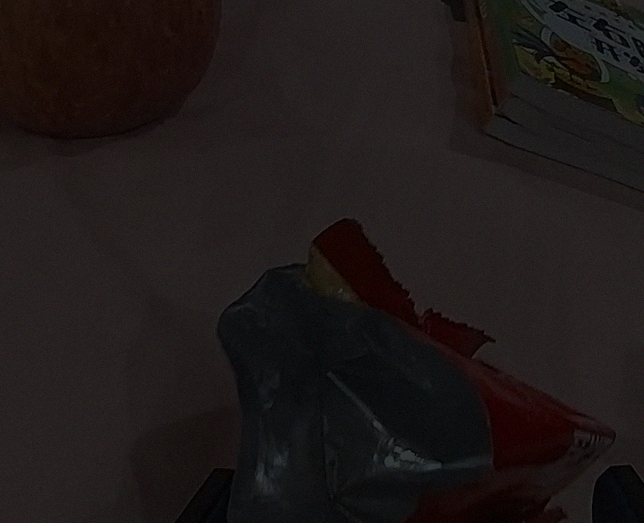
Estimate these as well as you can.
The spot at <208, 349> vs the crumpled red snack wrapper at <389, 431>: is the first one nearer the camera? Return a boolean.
False
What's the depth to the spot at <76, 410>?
4.9 in.
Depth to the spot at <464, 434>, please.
2.8 in.
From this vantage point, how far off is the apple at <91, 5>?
5.8 in.
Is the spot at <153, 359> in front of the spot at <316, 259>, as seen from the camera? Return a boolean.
False
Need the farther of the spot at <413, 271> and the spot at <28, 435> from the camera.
The spot at <413, 271>.
